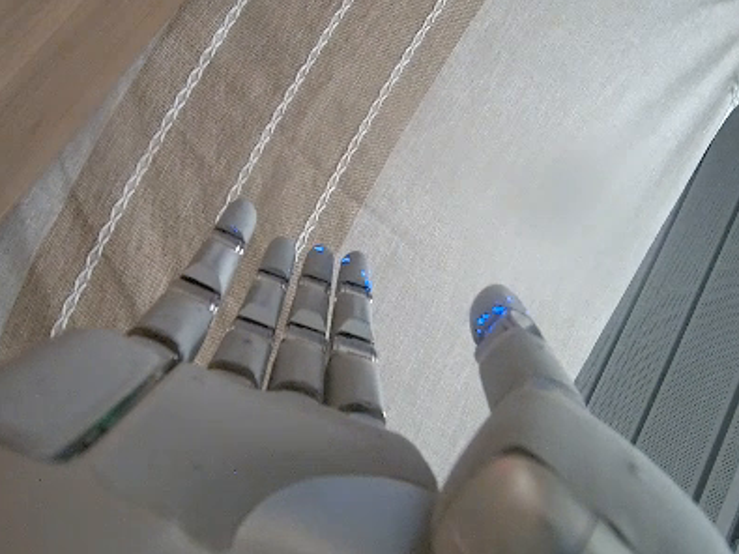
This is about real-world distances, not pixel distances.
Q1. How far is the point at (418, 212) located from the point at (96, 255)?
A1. 42.5cm

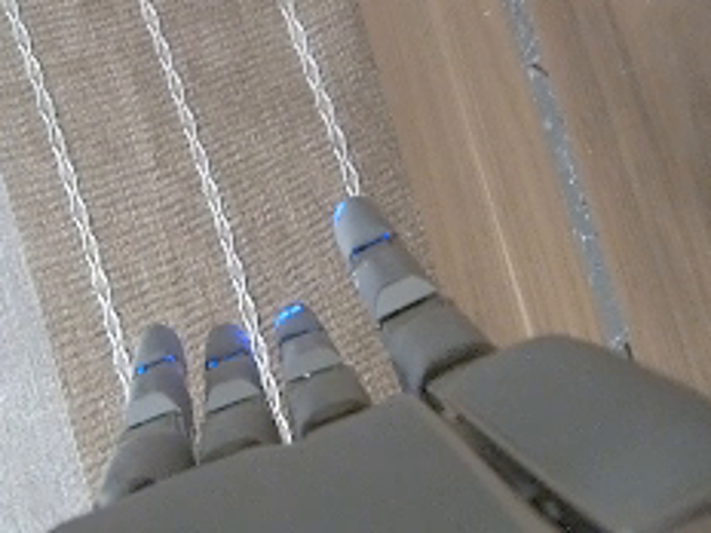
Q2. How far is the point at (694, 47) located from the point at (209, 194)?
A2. 37.3cm

